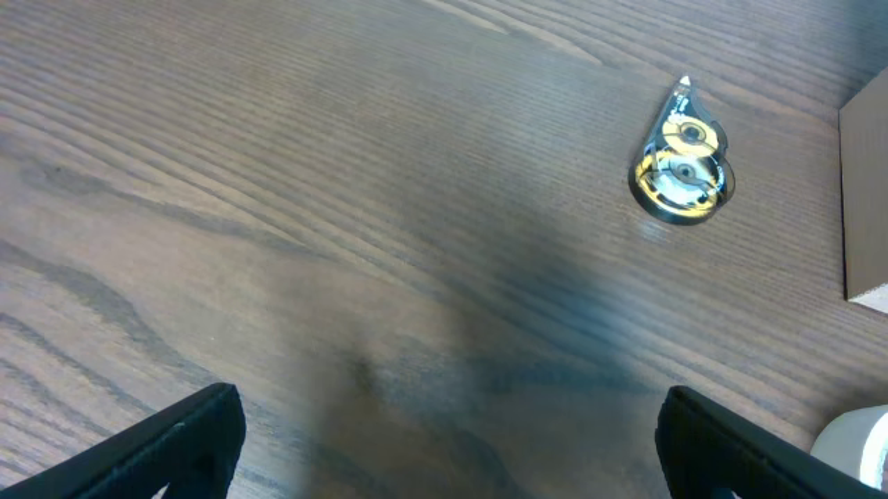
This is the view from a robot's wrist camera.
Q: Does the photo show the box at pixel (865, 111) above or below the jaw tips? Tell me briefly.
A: The box at pixel (865, 111) appears above the jaw tips in the photo.
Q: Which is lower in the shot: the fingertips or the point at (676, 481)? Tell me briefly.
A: The point at (676, 481) is lower in the shot.
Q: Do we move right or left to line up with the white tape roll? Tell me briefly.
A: Right, that's it.
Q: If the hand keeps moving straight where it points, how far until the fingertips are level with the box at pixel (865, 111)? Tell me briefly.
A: Roughly 17.9 centimetres ahead of the tips.
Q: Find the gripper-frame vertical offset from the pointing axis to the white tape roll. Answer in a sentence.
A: It's 5.7 centimetres down.
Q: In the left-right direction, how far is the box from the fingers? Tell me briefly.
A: Around 22.6 centimetres to the right.
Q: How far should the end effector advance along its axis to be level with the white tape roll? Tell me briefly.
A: 3.8 centimetres along the approach axis.
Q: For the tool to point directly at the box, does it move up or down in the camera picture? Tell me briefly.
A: Direction: up.
